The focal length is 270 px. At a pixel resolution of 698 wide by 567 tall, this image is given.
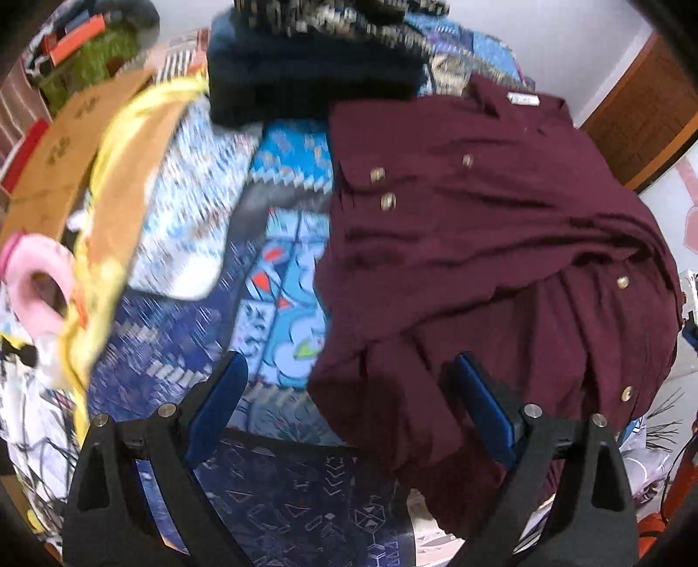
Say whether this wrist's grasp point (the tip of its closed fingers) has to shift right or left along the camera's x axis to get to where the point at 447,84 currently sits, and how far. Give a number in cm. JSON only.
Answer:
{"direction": "right", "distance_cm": 14.3}

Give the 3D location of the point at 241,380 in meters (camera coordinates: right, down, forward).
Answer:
(-0.045, 0.040, 0.100)

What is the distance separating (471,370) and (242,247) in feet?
0.638

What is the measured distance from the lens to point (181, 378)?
147 mm

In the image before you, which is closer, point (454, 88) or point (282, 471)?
point (282, 471)

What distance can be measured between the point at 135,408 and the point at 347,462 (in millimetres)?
151

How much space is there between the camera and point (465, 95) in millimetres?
276

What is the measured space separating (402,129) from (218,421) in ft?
0.817

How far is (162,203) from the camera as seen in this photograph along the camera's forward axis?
18.4 centimetres

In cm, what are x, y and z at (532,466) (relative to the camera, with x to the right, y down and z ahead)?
(4.5, 4.5, 4.2)

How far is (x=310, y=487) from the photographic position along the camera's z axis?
0.114m

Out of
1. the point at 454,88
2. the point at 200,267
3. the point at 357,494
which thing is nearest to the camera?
the point at 357,494

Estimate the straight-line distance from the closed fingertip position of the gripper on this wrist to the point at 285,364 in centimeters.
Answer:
4.4

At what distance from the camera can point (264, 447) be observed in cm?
12.1

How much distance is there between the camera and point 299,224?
0.747ft

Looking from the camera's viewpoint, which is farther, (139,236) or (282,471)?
(139,236)

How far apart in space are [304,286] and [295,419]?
0.095 m

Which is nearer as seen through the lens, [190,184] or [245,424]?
[245,424]

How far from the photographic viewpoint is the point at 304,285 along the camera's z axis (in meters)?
0.192

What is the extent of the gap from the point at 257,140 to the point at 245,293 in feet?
0.558

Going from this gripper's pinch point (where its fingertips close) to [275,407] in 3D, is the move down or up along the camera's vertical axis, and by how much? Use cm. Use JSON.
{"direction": "down", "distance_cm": 3.2}

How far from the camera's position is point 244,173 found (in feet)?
0.749

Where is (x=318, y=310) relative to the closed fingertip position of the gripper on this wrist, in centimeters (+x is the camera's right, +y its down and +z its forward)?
(-2.1, -1.7, 4.9)

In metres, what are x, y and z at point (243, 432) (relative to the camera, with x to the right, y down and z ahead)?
(-0.058, 0.082, 0.123)

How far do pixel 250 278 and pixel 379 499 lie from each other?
0.579ft

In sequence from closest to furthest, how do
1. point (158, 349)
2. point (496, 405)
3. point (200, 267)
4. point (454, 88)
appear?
point (496, 405)
point (158, 349)
point (200, 267)
point (454, 88)

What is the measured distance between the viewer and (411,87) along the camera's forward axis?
0.795 feet
